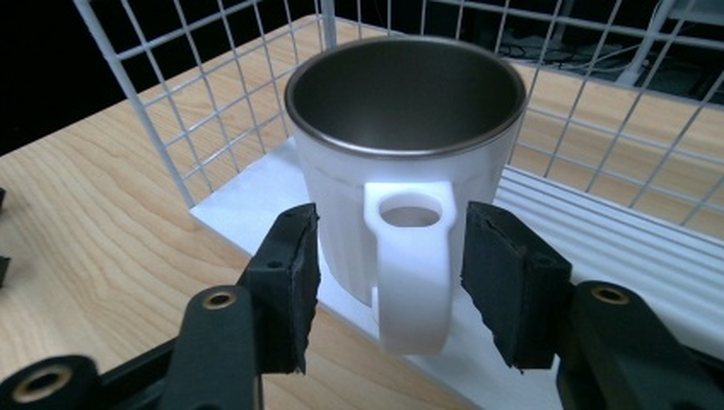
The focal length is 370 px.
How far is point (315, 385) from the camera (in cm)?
17.7
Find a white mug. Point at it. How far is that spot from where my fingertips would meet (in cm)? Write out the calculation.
Where the fingertips would meet: pixel (390, 226), depth ≈ 11.2 cm
White mug: pixel (402, 154), depth ≈ 10.9 cm
Ahead = object depth - fingertip depth = 10.9 - 11.2 = -0.3 cm
Right of the fingertips ≈ 0.3 cm
Down from the fingertips ≈ -2.1 cm
Distance = √(ahead² + right² + down²) = √((-0.3)² + 0.3² + (-2.1)²) = 2.1 cm
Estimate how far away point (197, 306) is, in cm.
6.3
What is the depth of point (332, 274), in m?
0.201
